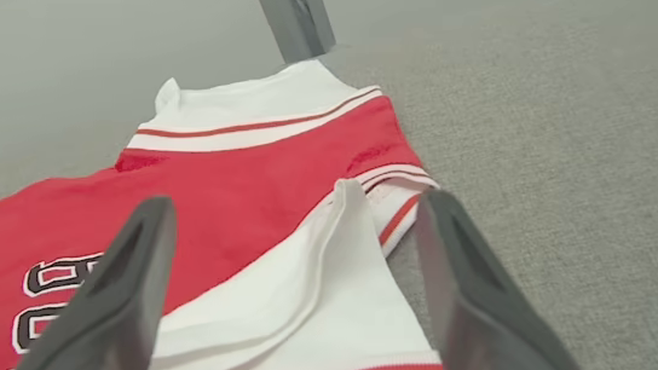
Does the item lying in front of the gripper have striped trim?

Yes, it has striped trim along its edges.

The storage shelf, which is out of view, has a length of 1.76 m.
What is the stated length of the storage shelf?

1.76 m

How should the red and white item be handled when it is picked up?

Pinch an edge gently and lift slowly.

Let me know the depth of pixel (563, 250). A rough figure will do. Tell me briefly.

Roughly 22 cm.

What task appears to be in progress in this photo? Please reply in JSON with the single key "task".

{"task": "folding or arranging a garment"}

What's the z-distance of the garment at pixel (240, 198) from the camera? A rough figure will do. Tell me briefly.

The depth is 28 cm.

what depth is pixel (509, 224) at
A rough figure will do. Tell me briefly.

Somewhere near 23 cm.

